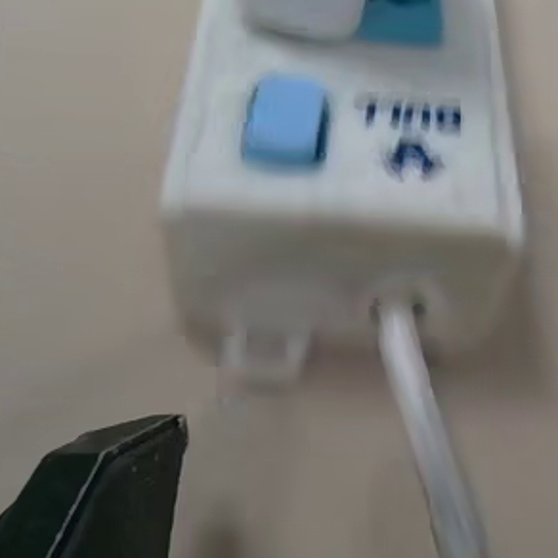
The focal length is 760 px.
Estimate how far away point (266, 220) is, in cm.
11.5
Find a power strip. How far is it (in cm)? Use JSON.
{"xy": [341, 174], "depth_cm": 11.8}
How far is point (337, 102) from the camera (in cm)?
12.7
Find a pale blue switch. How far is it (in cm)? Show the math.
Pixel: (285, 117)
Edges: (246, 117), (326, 124)
Size in pixels = √((326 - 246)² + (124 - 117)²) = 80 px
Actual size ≈ 1.3 cm
Distance = focal length · actual size / size in pixels = 760 · 1.3 / 80 = 12.3 cm
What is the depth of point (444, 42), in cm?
13.9
